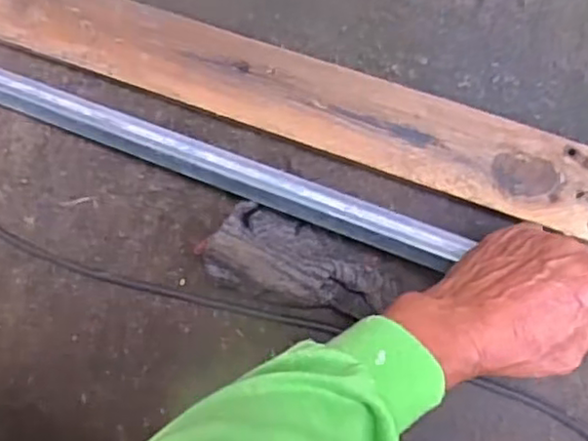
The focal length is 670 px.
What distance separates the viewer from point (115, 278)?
0.51 meters

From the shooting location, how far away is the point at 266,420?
283 millimetres

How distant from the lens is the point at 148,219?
508mm

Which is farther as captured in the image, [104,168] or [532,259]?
[104,168]

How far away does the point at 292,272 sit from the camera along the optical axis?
44.4 cm

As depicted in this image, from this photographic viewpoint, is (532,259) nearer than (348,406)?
No

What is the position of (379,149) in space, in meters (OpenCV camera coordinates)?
(0.060, -0.049, 0.477)

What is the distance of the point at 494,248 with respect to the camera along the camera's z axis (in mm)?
397

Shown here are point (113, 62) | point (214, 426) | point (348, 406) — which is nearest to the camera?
point (214, 426)

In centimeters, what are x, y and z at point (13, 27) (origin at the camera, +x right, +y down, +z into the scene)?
(-21.8, -14.8, 52.4)

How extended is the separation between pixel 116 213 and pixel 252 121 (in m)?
0.13

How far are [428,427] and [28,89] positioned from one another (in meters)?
0.39

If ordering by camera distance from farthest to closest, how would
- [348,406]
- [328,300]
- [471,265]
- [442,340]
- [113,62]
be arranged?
1. [113,62]
2. [328,300]
3. [471,265]
4. [442,340]
5. [348,406]

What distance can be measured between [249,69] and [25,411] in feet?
1.01

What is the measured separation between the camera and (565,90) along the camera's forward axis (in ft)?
1.58

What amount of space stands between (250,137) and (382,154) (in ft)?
0.34

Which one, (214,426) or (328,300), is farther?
(328,300)

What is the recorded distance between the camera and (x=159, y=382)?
492mm

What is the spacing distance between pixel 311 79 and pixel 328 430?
276mm

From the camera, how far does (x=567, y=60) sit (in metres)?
0.48

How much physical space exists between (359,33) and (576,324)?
0.867ft

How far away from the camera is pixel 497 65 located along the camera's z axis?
1.613 feet

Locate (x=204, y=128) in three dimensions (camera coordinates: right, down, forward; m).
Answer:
(-0.069, -0.069, 0.513)
